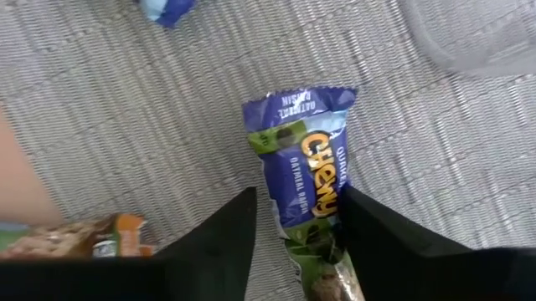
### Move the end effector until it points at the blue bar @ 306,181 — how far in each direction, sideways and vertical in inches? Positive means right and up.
(0.0, 0.6)

